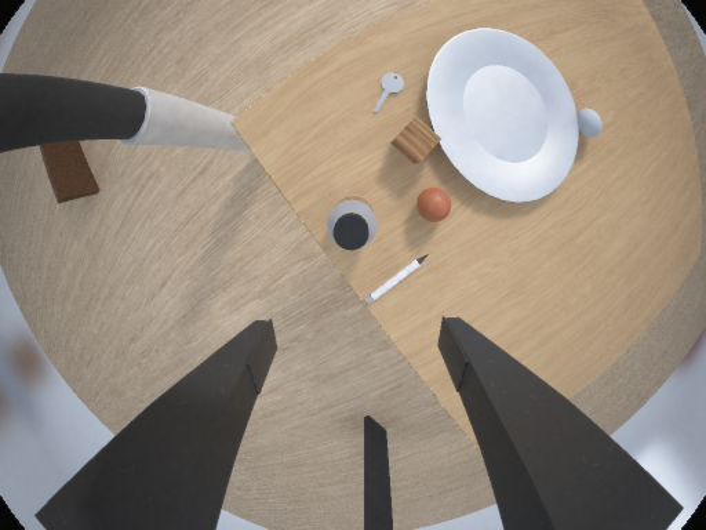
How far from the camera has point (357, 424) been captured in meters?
1.38

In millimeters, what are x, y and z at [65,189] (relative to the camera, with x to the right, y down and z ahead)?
(-1412, -369, 681)

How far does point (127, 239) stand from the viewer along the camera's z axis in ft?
3.31

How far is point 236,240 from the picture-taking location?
100.4cm

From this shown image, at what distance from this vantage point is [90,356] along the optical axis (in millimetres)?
1396

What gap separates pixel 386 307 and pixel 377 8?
1086 mm

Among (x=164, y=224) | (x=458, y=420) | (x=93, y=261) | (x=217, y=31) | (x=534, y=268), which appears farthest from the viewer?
(x=93, y=261)

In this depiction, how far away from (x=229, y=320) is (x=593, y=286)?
1.33 m

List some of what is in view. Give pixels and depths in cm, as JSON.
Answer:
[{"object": "cube", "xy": [415, 140], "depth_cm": 24.3}, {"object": "ball", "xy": [433, 204], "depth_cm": 26.3}, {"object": "pen", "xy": [395, 279], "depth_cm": 32.5}, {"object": "bottle", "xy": [352, 225], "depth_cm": 21.4}, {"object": "key", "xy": [389, 87], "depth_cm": 25.0}, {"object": "plate", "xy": [502, 113], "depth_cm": 25.1}]

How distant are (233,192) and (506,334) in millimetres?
1001

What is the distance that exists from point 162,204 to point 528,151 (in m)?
1.30

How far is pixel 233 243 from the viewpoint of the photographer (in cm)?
100.8

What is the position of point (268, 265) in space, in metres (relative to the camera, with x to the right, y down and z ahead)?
(-0.348, 0.003, 1.038)

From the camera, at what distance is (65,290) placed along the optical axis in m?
1.16

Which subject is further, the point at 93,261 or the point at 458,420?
the point at 93,261

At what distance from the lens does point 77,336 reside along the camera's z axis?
1.32 metres

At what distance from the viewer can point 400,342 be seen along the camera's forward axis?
371 mm

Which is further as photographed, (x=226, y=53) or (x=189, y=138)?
(x=226, y=53)
